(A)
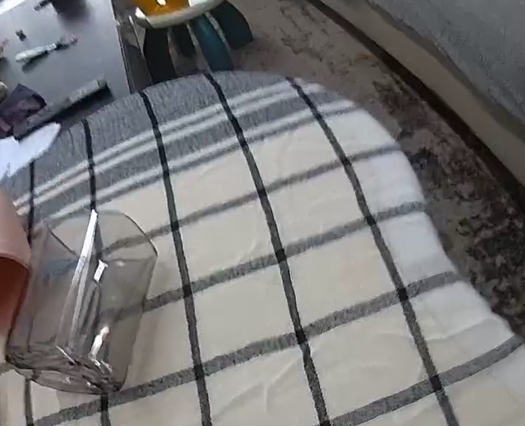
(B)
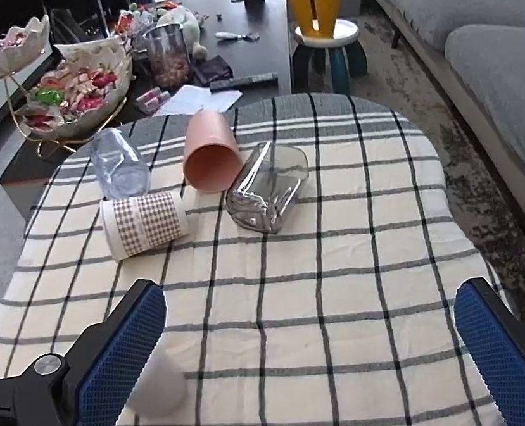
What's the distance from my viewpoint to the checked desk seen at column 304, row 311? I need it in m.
roughly 0.361 m
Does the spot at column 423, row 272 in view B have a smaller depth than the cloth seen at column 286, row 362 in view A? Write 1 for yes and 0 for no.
0
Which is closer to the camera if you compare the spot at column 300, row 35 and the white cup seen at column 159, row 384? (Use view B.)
the white cup seen at column 159, row 384
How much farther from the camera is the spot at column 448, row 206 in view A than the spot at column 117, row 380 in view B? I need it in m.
0.789 m
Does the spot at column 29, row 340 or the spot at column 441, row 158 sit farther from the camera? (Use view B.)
the spot at column 441, row 158
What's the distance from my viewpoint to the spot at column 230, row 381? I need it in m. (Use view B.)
roughly 0.323 m
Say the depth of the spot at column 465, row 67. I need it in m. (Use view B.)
roughly 0.918 m
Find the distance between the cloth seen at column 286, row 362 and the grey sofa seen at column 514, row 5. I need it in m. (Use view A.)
roughly 0.651 m
